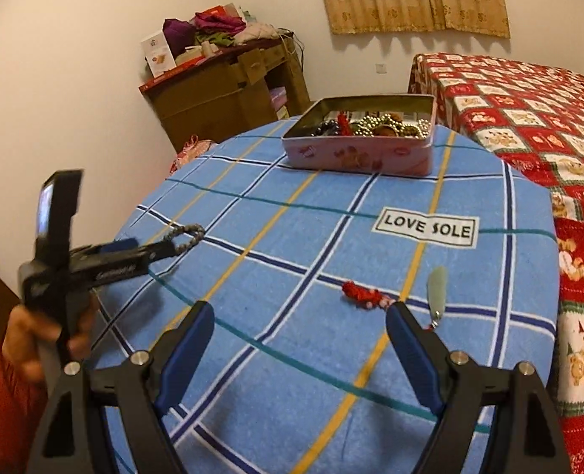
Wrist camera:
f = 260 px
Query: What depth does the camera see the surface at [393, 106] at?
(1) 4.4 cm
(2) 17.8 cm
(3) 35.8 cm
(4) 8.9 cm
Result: 3
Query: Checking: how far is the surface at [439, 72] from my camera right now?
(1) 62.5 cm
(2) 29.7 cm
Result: 1
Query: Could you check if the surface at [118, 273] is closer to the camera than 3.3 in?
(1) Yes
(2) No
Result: 2
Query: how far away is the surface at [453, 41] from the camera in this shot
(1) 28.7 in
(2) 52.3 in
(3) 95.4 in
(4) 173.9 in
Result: 2
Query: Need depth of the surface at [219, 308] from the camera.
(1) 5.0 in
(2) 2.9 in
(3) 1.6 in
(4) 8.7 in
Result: 4
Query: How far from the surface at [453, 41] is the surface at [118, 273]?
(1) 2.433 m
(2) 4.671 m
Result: 1
